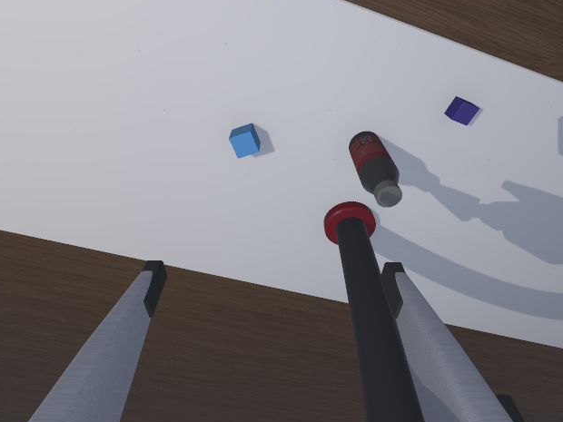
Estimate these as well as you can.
I wonder if the block seen at <244, 141> is further away from the camera than the bottle seen at <375, 168>. Write 1 for yes and 0 for no.

1

I wonder if the spot at pixel <54, 6> is further away from the camera than the spot at pixel <235, 309>. Write 1 for yes and 0 for no.

0

I wonder if the spot at pixel <91, 323> is further away from the camera than the spot at pixel <107, 53>. Write 1 for yes and 0 for no.

1

I wonder if the spot at pixel <138, 73> is further away from the camera than the spot at pixel <350, 336>. Write 1 for yes and 0 for no.

0

From where this photo was taken, how far away is the spot at pixel <473, 114>?

In this image, the depth of the spot at pixel <473, 114> is roughly 0.418m.

I want to know how far the spot at pixel <473, 114> is from the block seen at <244, 141>.

Taking depth into account, the spot at pixel <473, 114> and the block seen at <244, 141> are 0.313m apart.

